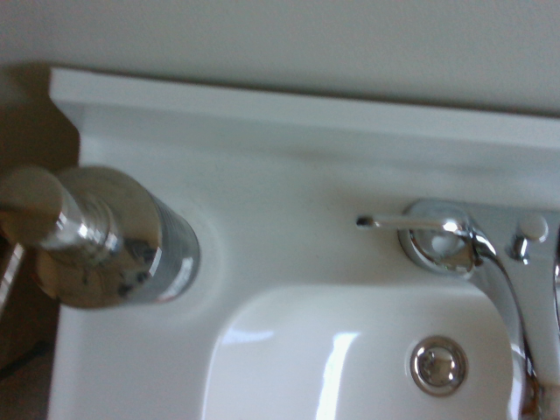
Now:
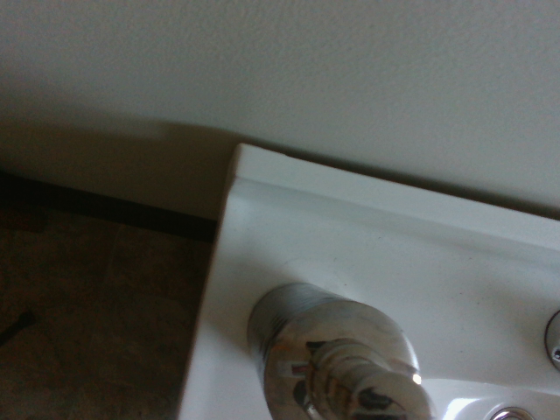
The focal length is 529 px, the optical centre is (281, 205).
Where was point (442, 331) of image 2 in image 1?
[296, 237]
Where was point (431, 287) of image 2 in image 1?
[282, 199]
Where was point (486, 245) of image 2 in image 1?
[313, 147]
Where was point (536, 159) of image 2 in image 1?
[274, 32]
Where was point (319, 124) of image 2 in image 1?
[95, 37]
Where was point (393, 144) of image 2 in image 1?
[167, 47]
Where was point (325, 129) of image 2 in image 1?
[106, 43]
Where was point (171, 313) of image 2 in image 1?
hidden
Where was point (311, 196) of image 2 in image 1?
[130, 116]
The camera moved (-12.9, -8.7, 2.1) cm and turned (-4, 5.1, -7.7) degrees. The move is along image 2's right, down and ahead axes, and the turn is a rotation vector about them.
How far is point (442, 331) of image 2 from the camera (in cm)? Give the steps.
Match in image 1: (296, 237)
Lens distortion: small
Without the rotation = (296, 237) rotated by (4, -5.1, 7.7) degrees = (247, 199)
Parallax in x = 247 - 442 = -195 px
Pixels from centre = 247 - 281 = -34 px
Depth = (focal length * move right - pixels from centre * move ahead) / parallax = (529 * (-12.9) - (-34) * 2.1) / (-195) = (-6824.1 - (-71.4)) / (-195) = -6752.7 / (-195) = 34.6 cm
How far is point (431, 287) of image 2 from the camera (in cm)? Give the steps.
Match in image 1: (282, 199)
Lens distortion: small
Without the rotation = (282, 199) rotated by (4, -5.1, 7.7) degrees = (238, 159)
Parallax in x = 238 - 431 = -193 px
Pixels from centre = 238 - 281 = -43 px
Depth = (focal length * move right - pixels from centre * move ahead) / parallax = (529 * (-12.9) - (-43) * 2.1) / (-193) = (-6824.1 - (-90.3)) / (-193) = -6733.8 / (-193) = 34.9 cm
